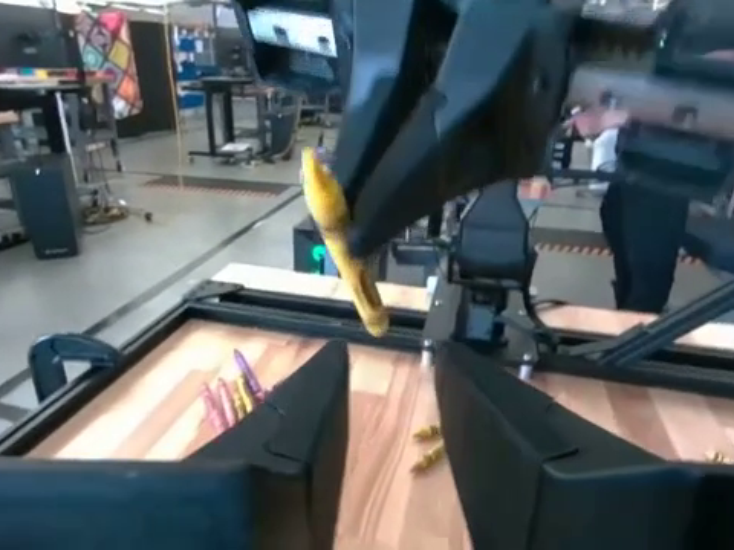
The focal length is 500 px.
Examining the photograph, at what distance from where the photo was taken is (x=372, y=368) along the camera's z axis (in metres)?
0.55

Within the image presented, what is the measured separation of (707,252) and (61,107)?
4269 mm

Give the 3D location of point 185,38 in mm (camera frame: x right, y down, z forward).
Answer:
(-2013, -2621, 5432)

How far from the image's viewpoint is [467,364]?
9.1 cm

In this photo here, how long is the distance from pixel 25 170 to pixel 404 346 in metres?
3.24

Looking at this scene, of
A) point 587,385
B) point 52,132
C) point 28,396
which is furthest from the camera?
point 52,132

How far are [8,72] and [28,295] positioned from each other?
6.396 ft

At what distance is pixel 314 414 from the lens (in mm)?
69

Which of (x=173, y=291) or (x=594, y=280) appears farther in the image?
(x=594, y=280)

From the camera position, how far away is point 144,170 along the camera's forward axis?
5.33 m

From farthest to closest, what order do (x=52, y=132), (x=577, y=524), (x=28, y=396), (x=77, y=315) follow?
(x=52, y=132) → (x=77, y=315) → (x=28, y=396) → (x=577, y=524)

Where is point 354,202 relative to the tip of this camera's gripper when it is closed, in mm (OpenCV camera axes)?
(-10, -39, 18)

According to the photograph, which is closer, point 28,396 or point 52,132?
point 28,396

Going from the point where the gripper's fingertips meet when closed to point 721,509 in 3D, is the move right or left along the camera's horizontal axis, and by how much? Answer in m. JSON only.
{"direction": "right", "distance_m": 0.019}

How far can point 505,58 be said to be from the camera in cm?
13.3

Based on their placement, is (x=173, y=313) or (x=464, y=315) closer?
(x=464, y=315)

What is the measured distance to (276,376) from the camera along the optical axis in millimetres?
527

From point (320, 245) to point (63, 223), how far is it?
201.4cm

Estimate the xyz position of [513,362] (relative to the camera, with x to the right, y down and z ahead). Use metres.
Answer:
(0.159, 0.096, 0.543)

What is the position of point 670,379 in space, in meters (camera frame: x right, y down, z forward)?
(0.318, 0.110, 0.523)

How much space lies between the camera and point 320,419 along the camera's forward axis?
6.8 centimetres

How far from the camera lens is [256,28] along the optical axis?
0.19 m

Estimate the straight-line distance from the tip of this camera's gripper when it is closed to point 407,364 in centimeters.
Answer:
45.8

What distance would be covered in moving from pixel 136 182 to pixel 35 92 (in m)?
1.48

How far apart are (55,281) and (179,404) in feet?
9.21

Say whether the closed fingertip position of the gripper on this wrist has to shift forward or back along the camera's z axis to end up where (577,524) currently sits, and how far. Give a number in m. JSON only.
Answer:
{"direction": "back", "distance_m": 0.056}

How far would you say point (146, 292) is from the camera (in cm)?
269.0
